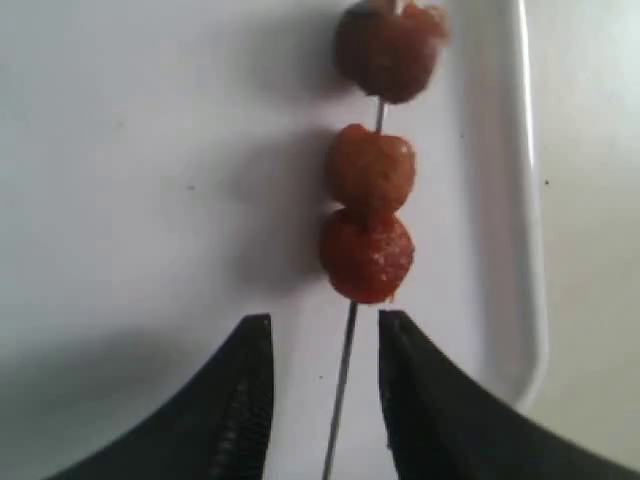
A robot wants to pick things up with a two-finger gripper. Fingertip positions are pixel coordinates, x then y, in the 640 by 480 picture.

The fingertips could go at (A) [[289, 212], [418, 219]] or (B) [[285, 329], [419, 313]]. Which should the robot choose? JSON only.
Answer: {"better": "A", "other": "slips"}

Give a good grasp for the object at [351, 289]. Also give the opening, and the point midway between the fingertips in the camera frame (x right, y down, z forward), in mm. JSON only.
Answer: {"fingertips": [[282, 210], [424, 212]], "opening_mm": 45, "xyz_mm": [11, -2, 137]}

